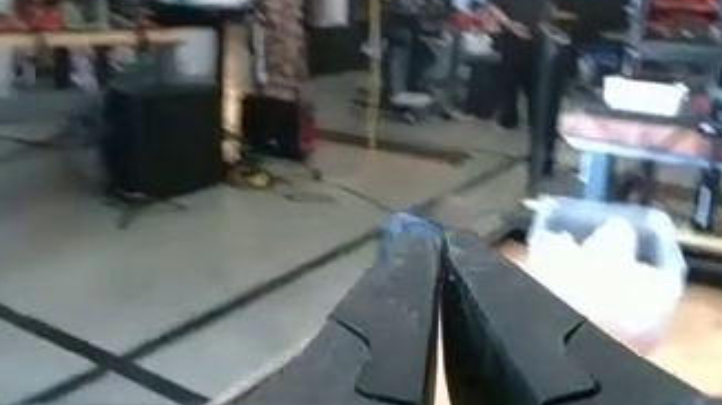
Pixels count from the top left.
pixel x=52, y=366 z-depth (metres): 2.17
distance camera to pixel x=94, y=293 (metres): 2.68
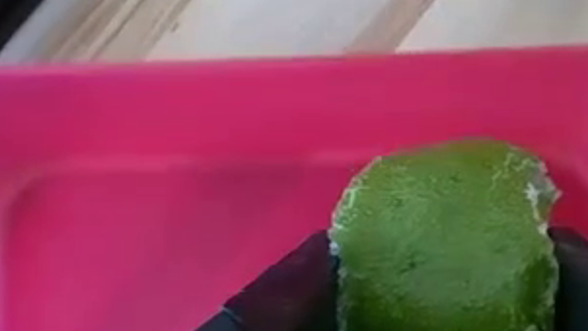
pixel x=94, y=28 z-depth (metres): 0.20
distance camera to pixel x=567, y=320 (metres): 0.08
